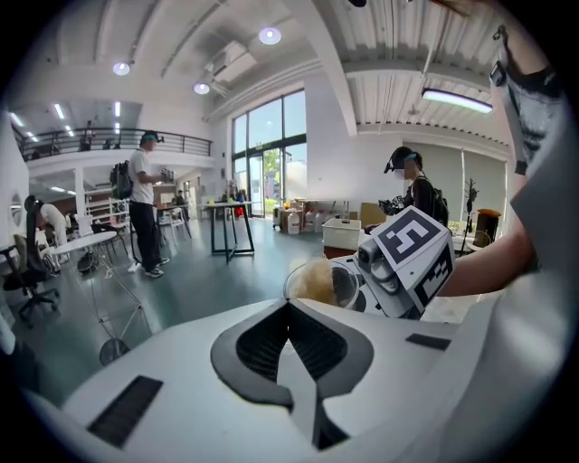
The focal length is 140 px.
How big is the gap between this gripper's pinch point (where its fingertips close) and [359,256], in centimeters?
9.8

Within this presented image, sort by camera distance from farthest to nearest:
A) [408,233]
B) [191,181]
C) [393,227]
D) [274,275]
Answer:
[191,181]
[274,275]
[393,227]
[408,233]

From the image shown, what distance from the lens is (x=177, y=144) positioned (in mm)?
4031

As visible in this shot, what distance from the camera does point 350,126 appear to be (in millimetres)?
2323

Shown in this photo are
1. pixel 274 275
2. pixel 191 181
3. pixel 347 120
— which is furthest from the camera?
pixel 191 181

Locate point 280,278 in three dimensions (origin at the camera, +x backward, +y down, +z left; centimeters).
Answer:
(-138.4, 51.2, 7.0)

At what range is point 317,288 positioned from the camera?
0.150 meters

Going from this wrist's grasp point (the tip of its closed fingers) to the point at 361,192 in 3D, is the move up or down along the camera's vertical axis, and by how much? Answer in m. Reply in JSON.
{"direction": "up", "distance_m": 0.948}

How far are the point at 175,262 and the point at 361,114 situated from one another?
4297mm

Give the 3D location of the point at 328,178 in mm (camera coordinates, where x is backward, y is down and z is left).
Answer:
(-3318, -1302, -1082)

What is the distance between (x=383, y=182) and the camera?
270.8 centimetres

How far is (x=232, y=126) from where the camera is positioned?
188.90 inches

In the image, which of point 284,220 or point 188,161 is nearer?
point 284,220

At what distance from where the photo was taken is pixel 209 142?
16.902ft

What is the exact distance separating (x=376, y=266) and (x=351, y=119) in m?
3.115

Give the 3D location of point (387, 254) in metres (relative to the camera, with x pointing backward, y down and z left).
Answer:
(-0.120, 0.026, -0.103)

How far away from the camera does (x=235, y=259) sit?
1.752 m

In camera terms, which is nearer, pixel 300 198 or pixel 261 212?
pixel 300 198

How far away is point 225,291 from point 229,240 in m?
1.393

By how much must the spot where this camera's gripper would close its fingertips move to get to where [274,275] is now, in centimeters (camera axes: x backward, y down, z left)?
(-132.2, 44.6, 13.9)

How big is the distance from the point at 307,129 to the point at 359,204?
8.112 ft

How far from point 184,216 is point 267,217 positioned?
2.856m

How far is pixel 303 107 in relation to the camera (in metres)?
3.386

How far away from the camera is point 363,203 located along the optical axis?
9.961ft

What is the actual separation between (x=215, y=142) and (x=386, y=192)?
6639mm

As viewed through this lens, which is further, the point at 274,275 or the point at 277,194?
the point at 277,194

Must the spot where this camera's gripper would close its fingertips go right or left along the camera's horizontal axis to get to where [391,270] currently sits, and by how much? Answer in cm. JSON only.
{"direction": "right", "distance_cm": 10.1}
